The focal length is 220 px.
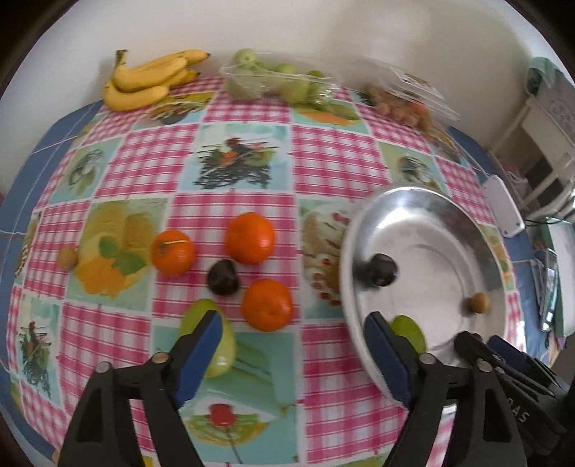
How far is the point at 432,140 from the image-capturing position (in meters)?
0.321

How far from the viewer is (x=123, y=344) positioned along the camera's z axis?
5.23 inches

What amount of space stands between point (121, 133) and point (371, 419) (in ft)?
1.539

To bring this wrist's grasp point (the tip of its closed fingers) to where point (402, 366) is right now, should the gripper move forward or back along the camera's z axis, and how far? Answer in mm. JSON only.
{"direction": "back", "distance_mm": 63}

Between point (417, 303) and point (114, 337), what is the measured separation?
0.912 ft

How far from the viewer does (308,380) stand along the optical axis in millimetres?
147

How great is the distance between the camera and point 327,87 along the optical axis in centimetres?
25.1

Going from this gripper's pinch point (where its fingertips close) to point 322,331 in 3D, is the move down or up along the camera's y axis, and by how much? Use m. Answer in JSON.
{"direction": "down", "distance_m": 0.027}

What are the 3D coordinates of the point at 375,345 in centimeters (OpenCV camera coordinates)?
(4.0, 4.4, 9.3)

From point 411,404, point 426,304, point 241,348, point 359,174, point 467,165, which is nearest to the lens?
point 411,404

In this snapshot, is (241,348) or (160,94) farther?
(160,94)

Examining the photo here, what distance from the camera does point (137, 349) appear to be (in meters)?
0.134

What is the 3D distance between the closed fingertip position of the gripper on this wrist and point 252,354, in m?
0.053

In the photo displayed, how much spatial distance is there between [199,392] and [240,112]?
0.331 m

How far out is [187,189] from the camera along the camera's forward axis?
0.200 metres

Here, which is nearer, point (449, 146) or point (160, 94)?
point (160, 94)

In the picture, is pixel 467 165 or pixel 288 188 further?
pixel 467 165

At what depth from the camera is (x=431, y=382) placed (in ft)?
0.182

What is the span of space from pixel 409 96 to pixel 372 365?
378 mm

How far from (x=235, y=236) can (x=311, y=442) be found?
0.171 metres

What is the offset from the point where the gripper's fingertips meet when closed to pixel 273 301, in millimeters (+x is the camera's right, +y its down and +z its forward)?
(-12, -3, 11)

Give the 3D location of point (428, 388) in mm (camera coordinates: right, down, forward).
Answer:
(46, 46, 53)

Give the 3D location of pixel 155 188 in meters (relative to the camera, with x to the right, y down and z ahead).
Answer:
(-0.145, -0.069, 0.196)

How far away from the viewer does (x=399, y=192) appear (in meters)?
0.198

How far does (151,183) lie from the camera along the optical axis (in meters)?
0.198

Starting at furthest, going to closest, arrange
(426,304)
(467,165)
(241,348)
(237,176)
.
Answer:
(467,165) > (237,176) > (426,304) > (241,348)

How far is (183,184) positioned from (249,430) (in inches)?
9.19
